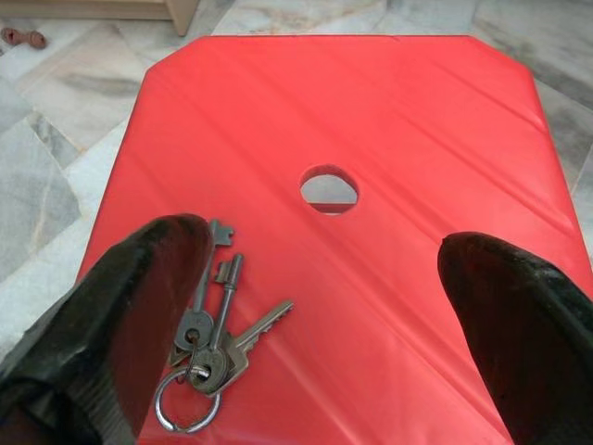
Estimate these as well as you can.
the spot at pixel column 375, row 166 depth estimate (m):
0.21
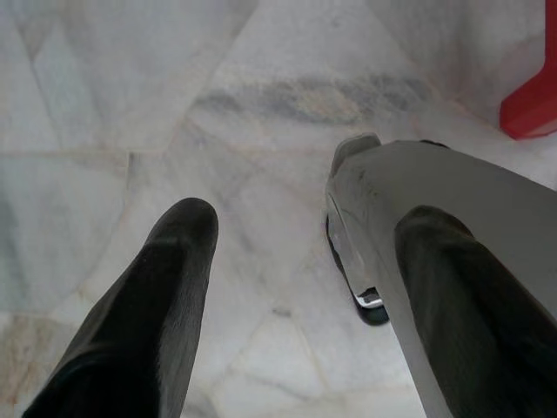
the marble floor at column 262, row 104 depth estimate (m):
0.59
